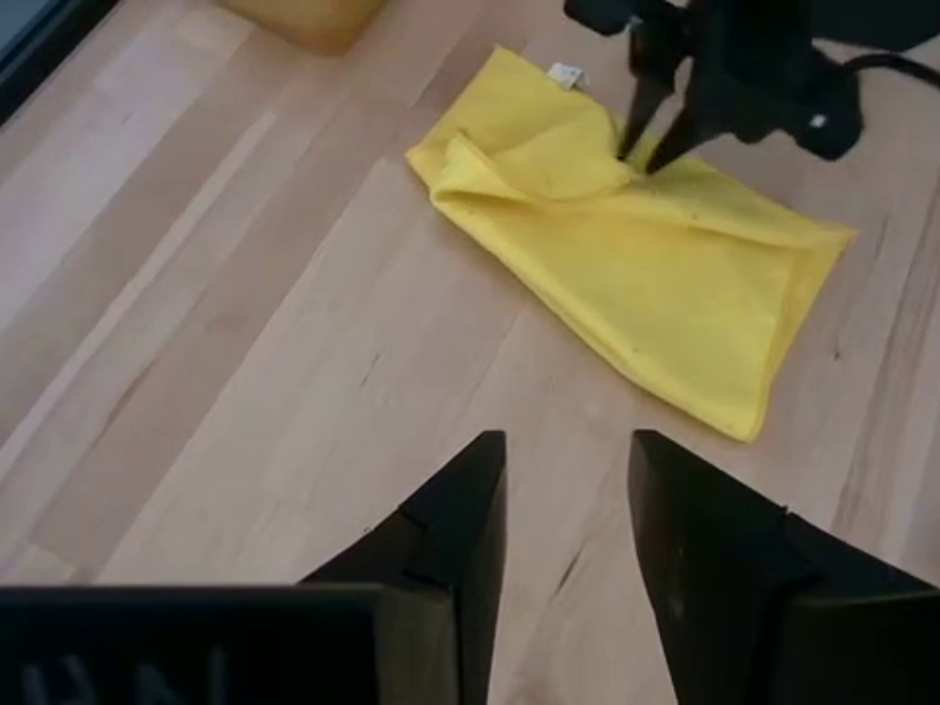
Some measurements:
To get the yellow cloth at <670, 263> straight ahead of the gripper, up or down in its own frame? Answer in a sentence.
To aim directly at the yellow cloth at <670, 263>, the end effector must shift, in its own frame, down.

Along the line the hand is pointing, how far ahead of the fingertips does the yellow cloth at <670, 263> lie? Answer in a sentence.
The approach-axis offset between the TCP and the yellow cloth at <670, 263> is 33.2 cm.

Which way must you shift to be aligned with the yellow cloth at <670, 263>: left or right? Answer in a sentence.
For alignment with the yellow cloth at <670, 263>, the direction of travel is right.

